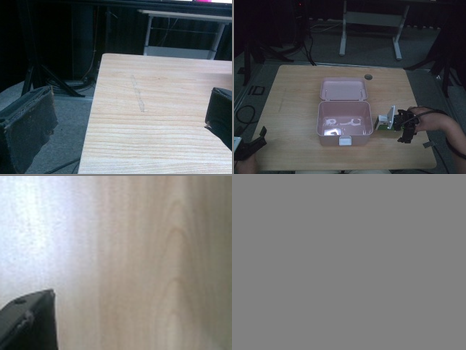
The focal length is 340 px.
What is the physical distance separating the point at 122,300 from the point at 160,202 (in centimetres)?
6.2

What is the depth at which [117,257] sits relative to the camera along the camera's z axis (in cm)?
20.3

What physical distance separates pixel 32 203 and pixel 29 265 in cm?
3.5

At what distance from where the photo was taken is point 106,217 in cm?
19.8

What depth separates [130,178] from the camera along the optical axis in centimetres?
19.3

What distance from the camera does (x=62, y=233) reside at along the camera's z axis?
20.2 cm

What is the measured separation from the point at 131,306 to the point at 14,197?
91mm

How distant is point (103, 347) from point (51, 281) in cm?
5.3

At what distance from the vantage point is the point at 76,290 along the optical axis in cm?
20.9

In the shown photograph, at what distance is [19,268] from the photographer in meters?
0.21

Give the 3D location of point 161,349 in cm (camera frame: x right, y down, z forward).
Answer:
(3.0, 5.5, 21.5)

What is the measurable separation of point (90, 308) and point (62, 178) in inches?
3.00

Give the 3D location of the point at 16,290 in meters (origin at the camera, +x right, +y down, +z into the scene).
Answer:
(-0.059, 0.017, 0.211)

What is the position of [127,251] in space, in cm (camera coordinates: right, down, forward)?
(0.7, -0.7, 20.2)

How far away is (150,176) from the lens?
0.19 metres

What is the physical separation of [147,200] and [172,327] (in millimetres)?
78

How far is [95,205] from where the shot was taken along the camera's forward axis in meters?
0.20

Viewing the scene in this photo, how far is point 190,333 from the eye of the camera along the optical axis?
211mm
